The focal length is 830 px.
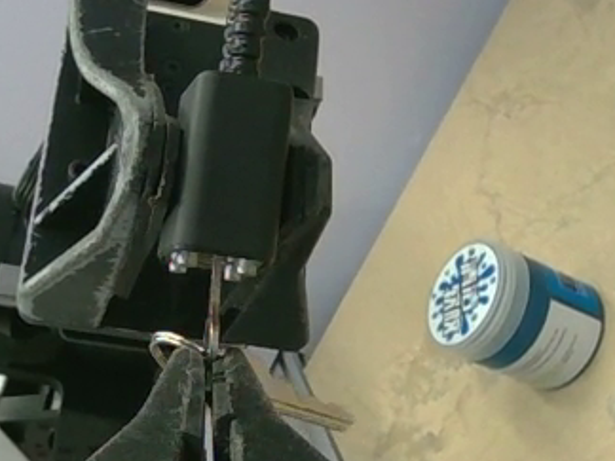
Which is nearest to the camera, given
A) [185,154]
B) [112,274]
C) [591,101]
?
[185,154]

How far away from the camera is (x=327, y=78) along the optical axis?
2.344ft

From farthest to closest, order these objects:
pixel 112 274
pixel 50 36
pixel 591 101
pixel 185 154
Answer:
pixel 50 36, pixel 591 101, pixel 112 274, pixel 185 154

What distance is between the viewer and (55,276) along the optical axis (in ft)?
0.573

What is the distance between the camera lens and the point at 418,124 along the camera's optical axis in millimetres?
739

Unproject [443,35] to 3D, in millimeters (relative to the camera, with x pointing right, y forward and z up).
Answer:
(111, 718, 163)

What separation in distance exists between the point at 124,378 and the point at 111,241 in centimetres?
18.1

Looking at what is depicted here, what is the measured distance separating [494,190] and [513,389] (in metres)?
0.159

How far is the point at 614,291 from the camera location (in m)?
0.458

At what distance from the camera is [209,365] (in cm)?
13.3

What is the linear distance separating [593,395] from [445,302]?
0.293 feet

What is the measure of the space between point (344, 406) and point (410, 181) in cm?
20.2

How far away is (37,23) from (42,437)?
1.359 ft

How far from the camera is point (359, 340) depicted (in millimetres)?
693

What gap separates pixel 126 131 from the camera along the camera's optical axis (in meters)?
0.158

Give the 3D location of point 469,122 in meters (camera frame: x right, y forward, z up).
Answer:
(0.125, 0.673, 0.084)

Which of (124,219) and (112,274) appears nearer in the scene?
(124,219)

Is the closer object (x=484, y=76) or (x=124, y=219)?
(x=124, y=219)

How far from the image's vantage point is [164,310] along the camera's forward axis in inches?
8.37

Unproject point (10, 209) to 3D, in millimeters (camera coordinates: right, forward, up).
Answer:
(-105, 283, 7)

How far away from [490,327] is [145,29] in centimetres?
26.0

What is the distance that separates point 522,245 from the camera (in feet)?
1.796
